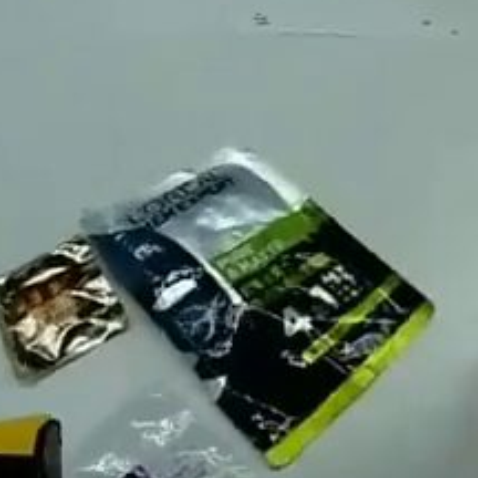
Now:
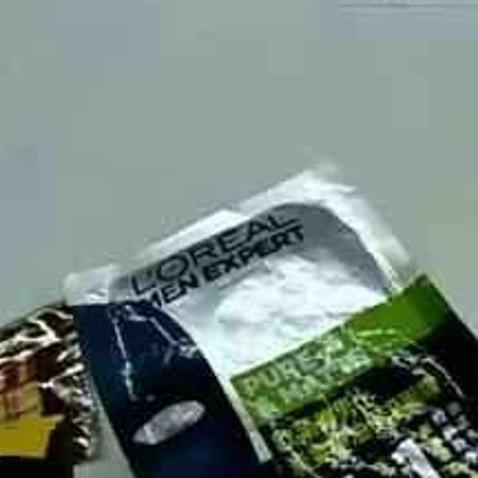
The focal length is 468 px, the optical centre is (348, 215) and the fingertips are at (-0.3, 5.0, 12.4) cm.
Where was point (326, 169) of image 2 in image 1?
[237, 145]
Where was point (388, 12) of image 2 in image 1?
[261, 37]
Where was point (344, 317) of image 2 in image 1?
[266, 224]
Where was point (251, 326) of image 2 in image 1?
[214, 233]
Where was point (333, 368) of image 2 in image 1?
[266, 251]
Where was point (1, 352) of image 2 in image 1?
[33, 276]
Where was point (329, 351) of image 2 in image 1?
[261, 242]
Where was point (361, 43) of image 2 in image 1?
[245, 61]
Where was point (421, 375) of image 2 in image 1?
[316, 251]
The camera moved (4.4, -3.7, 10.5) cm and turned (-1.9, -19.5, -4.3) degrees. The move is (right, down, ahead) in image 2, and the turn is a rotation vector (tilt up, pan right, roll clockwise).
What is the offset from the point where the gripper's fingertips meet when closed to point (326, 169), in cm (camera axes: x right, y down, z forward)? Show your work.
Match in image 1: (237, 145)
Lens distortion: small
Without the rotation = (237, 145) rotated by (1.9, 19.5, 4.3) degrees = (404, 128)
Shift in x = 404 - 326 = 78 px
Pixels from centre = 404 - 348 = 56 px
Depth = (focal length · move right - pixels from centre · move ahead) / shift = (468 · 4.4 - 56 · 10.5) / 78 = (2059.2 - 588) / 78 = 1471.2 / 78 = 18.9 cm
Right of the camera = (x - centre x) · depth / focal length = (326 - 348) · 18.9 / 468 = -0.9 cm
Down from the camera = (y - centre y) · depth / focal length = (169 - 215) · 18.9 / 468 = -1.9 cm
From the fingertips = (right, down, depth) - fingertips = (-0.9, -1.9, 18.9) - (-0.3, 5.0, 12.4) = (-0.6, -6.9, 6.5) cm
Would closing now pinch that exact spot? no
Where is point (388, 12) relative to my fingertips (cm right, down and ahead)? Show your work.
Match in image 1: (261, 37)
Lens distortion: too large to triangulate
Depth ≈ 29.0 cm
Right of the camera ≈ 2.6 cm
Down from the camera ≈ -13.5 cm
From the fingertips = (right, down, depth) - fingertips = (2.6, -13.5, 29.0) - (-0.3, 5.0, 12.4) = (2.9, -18.5, 16.6) cm
Would closing now pinch that exact spot? no
